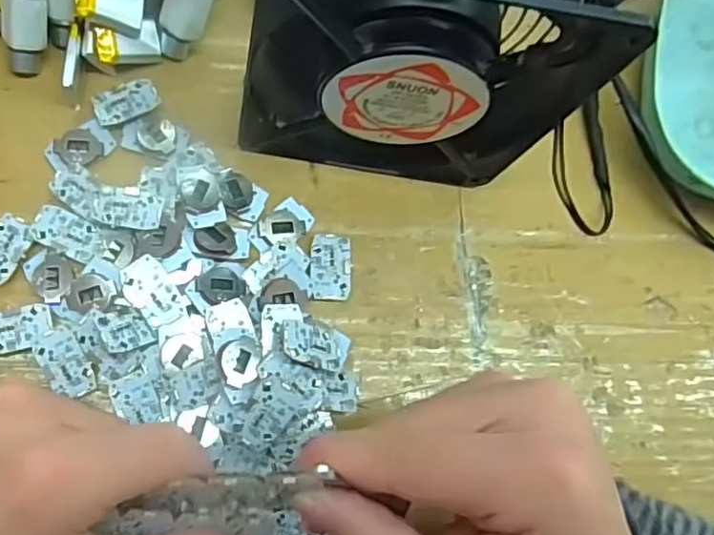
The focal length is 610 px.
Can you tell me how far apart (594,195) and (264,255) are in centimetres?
16.7

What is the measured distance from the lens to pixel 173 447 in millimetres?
175

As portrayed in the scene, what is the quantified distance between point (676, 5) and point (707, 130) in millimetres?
65

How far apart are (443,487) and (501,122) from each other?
16.4cm

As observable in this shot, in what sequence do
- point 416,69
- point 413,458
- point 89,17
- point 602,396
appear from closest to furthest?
1. point 413,458
2. point 416,69
3. point 89,17
4. point 602,396

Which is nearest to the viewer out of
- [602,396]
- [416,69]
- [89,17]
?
[416,69]

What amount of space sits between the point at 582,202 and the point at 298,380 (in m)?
0.172

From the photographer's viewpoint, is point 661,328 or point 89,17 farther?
point 661,328

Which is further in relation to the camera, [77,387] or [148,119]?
[148,119]

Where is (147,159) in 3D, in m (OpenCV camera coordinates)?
(-0.096, -0.049, 0.265)

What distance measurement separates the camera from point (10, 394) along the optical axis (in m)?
0.161

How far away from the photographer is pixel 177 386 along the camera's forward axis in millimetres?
229

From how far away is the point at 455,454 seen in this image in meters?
0.168

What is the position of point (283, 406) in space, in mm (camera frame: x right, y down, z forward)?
(-31, 55, 234)

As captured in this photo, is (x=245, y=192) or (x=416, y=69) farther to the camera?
(x=245, y=192)

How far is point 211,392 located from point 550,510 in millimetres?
132

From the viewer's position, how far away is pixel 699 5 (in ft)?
1.177

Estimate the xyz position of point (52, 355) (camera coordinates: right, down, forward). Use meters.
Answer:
(-0.125, 0.036, 0.228)

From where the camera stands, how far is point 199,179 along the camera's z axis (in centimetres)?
26.0

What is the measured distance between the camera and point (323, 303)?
271 millimetres

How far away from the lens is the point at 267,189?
0.279 meters

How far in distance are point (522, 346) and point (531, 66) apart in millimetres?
130

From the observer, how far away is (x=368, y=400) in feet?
0.873
